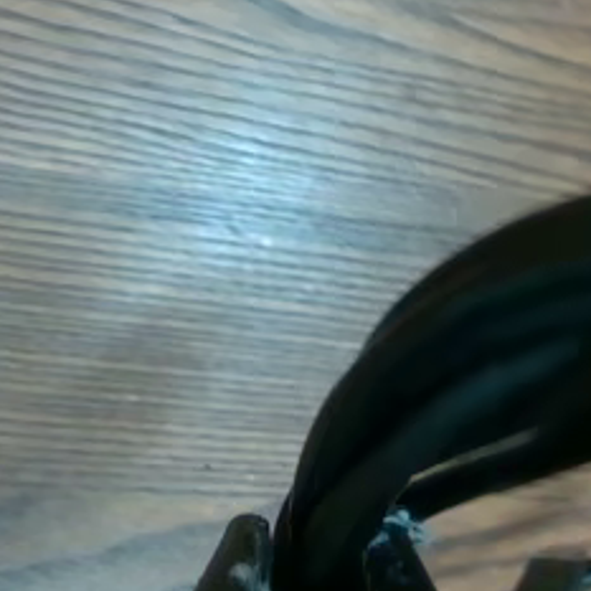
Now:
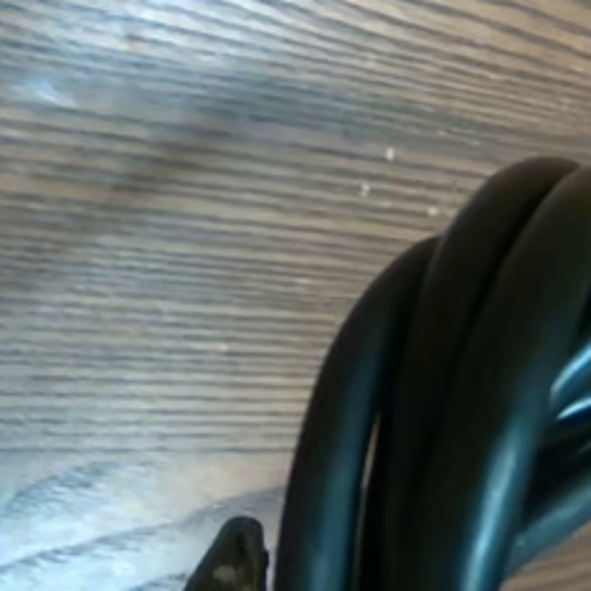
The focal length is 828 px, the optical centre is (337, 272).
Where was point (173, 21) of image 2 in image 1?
[87, 148]
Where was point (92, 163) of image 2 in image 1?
[26, 251]
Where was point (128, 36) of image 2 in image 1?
[53, 160]
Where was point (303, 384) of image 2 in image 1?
[204, 433]
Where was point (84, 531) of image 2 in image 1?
[17, 556]
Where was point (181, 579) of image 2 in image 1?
out of view
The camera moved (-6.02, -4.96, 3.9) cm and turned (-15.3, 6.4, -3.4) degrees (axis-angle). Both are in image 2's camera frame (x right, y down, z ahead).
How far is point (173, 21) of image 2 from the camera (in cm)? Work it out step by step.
Match in image 1: (87, 148)
Lens distortion: small
Without the rotation = (87, 148) rotated by (15.3, -6.4, 3.4) degrees = (-29, -125)
Shift in x = -29 − 173 = -202 px
Pixels from centre = -29 − 337 = -366 px
Depth = (focal length × move right − pixels from centre × move ahead) ÷ shift = (828 × (-6.02) − (-366) × 3.9) ÷ (-202) = (-4984.56 − (-1427.4)) ÷ (-202) = -3557.16 ÷ (-202) = 17.6 cm
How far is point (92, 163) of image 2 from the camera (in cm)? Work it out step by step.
Match in image 1: (26, 251)
Lens distortion: small
Without the rotation = (26, 251) rotated by (15.3, -6.4, 3.4) degrees = (-95, -8)
Shift in x = -95 − 92 = -187 px
Pixels from centre = -95 − 337 = -432 px
Depth = (focal length × move right − pixels from centre × move ahead) ÷ shift = (828 × (-6.02) − (-432) × 3.9) ÷ (-187) = (-4984.56 − (-1684.8)) ÷ (-187) = -3299.76 ÷ (-187) = 17.6 cm
